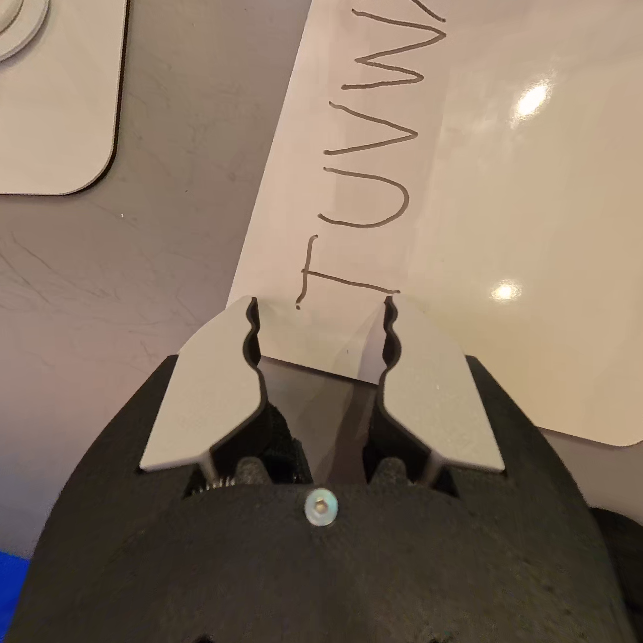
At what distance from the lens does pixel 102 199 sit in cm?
15.3

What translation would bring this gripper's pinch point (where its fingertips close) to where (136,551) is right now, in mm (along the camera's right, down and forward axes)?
(-31, 48, -99)

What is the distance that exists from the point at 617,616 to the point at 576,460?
5.11 inches

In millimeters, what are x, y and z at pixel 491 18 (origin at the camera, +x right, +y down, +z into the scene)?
(99, -176, 156)

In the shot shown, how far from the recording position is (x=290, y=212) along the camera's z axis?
0.493ft

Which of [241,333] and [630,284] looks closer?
[241,333]

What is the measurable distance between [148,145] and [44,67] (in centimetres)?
7.6

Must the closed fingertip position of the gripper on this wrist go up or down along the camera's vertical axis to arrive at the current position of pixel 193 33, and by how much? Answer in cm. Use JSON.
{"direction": "up", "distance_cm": 16.1}

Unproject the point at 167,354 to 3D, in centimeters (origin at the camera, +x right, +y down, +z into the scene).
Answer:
(-8.3, 1.8, 14.5)

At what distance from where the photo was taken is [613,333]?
14.0 centimetres

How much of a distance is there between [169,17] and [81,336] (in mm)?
195

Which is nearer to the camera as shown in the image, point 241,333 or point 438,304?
point 241,333

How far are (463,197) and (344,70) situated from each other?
0.333ft

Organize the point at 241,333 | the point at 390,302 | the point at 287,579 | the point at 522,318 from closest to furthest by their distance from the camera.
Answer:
the point at 287,579
the point at 241,333
the point at 390,302
the point at 522,318

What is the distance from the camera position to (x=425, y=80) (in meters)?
0.154

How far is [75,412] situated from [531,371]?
0.240 metres

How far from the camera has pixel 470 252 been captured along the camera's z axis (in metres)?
0.146

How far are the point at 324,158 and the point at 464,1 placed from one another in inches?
4.94

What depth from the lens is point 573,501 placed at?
0.175 feet

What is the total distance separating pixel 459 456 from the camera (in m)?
0.061

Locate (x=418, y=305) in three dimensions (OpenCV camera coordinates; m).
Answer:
(0.052, -0.009, 0.145)

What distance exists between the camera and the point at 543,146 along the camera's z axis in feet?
0.491

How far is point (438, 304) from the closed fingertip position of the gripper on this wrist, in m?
0.062

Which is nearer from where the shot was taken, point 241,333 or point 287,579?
point 287,579

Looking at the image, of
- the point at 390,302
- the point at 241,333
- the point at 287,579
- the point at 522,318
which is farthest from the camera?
the point at 522,318

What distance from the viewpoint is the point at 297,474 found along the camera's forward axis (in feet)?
0.448

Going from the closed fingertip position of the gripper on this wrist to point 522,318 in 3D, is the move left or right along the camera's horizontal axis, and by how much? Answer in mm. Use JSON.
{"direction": "right", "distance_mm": 105}
